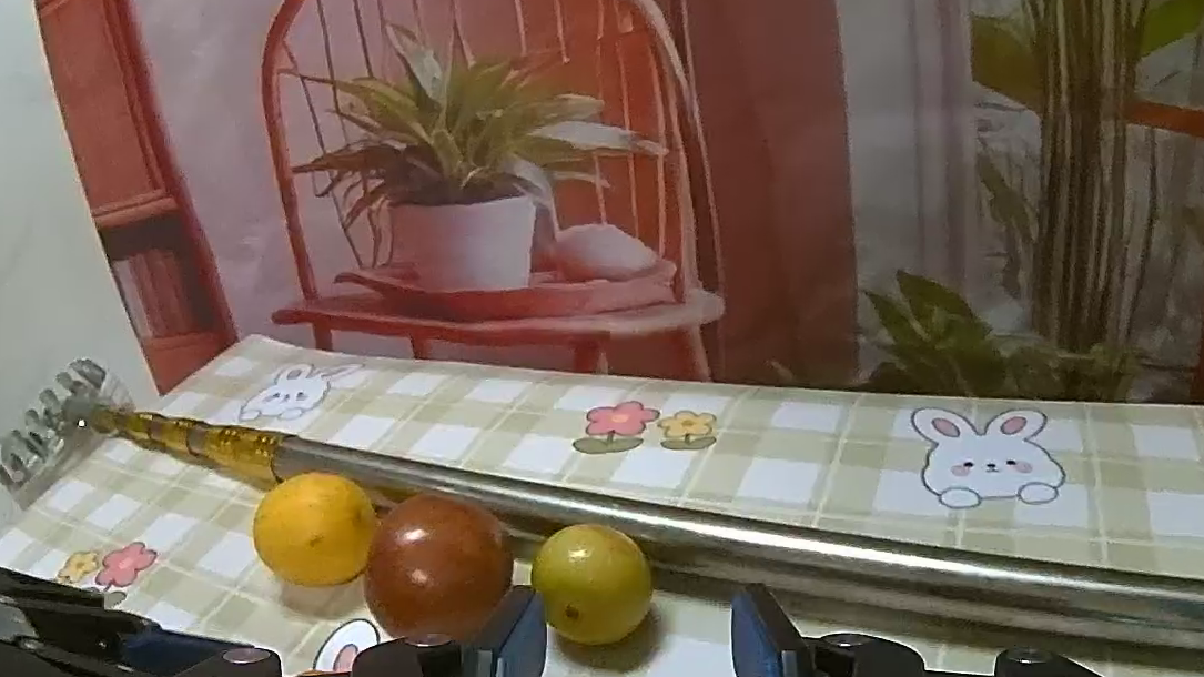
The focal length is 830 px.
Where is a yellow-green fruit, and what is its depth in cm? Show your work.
Location: (594, 576)
Edge pixels: (571, 527), (616, 640)
Apparent size = √((616 − 571)² + (640 − 527)²) = 122 px
True size ≈ 4.7 cm
Distance = focal length × true size / apparent size = 830 × 4.7 / 122 = 32.0 cm
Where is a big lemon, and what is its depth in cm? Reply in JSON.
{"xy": [316, 522], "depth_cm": 34.8}
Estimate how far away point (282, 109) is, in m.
0.689
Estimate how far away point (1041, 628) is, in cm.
27.6
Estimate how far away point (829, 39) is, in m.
0.536
